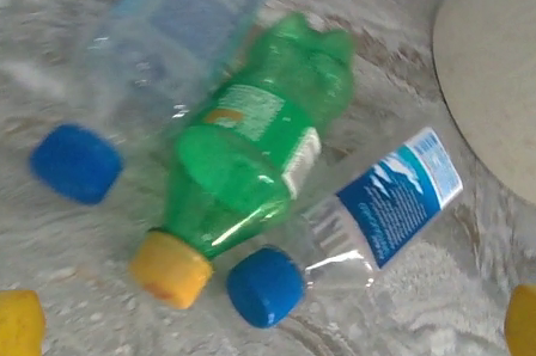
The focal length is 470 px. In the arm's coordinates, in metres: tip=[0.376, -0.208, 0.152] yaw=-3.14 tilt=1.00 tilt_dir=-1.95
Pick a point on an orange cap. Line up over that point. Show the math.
Orange cap: at (168, 268)
Where the gripper would land: (111, 339)
Offset right in the picture ≈ 0.008 m
Offset up in the picture ≈ 0.024 m
Picture right, in the arm's axes = (cos(yaw), sin(yaw)) = (cos(-3.14), sin(-3.14)) = (-1.000, -0.002)
Picture up, in the arm's axes = (-sin(yaw), cos(yaw)) = (0.002, -1.000)
Move = offset right × picture right + offset up × picture up = 0.008 × (-1.000, -0.002) + 0.024 × (0.002, -1.000) = (-0.008, -0.024) m
Goal = tip + move = (0.376, -0.208) + (-0.008, -0.024) = (0.368, -0.232) m
Length of the move = √((-0.008)² + (-0.024)²) = 0.025 m
Lined up before moving (within 0.02 m)? 0.025 ≥ 0.02, so no
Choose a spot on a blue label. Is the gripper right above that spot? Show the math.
Blue label: at (394, 200)
Where the gripper would land: (111, 339)
Offset right in the picture ≈ 0.113 m
Offset up in the picture ≈ 0.064 m
Picture right, in the arm's axes = (cos(yaw), sin(yaw)) = (cos(-3.14), sin(-3.14)) = (-1.000, -0.002)
Picture up, in the arm's axes = (-sin(yaw), cos(yaw)) = (0.002, -1.000)
Move = offset right × picture right + offset up × picture up = 0.113 × (-1.000, -0.002) + 0.064 × (0.002, -1.000) = (-0.113, -0.064) m
Goal = tip + move = (0.376, -0.208) + (-0.113, -0.064) = (0.263, -0.272) m
Length of the move = √((-0.113)² + (-0.064)²) = 0.130 m
Lined up (within 0.02 m)? 0.130 ≥ 0.02, so no
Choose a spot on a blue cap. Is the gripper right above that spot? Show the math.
Blue cap: at (72, 160)
Where the gripper would land: (111, 339)
Offset right in the picture ≈ -0.033 m
Offset up in the picture ≈ 0.059 m
Picture right, in the arm's axes = (cos(yaw), sin(yaw)) = (cos(-3.14), sin(-3.14)) = (-1.000, -0.002)
Picture up, in the arm's axes = (-sin(yaw), cos(yaw)) = (0.002, -1.000)
Move = offset right × picture right + offset up × picture up = -0.033 × (-1.000, -0.002) + 0.059 × (0.002, -1.000) = (0.033, -0.059) m
Goal = tip + move = (0.376, -0.208) + (0.033, -0.059) = (0.409, -0.267) m
Length of the move = √(0.033² + (-0.059)²) = 0.068 m
Lined up (within 0.02 m)? 0.068 ≥ 0.02, so no
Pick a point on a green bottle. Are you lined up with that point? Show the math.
Green bottle: at (248, 152)
Where the gripper would land: (111, 339)
Offset right in the picture ≈ 0.031 m
Offset up in the picture ≈ 0.070 m
Picture right, in the arm's axes = (cos(yaw), sin(yaw)) = (cos(-3.14), sin(-3.14)) = (-1.000, -0.002)
Picture up, in the arm's axes = (-sin(yaw), cos(yaw)) = (0.002, -1.000)
Move = offset right × picture right + offset up × picture up = 0.031 × (-1.000, -0.002) + 0.070 × (0.002, -1.000) = (-0.031, -0.070) m
Goal = tip + move = (0.376, -0.208) + (-0.031, -0.070) = (0.345, -0.278) m
Length of the move = √((-0.031)² + (-0.070)²) = 0.077 m
Lined up (within 0.02 m)? 0.077 ≥ 0.02, so no
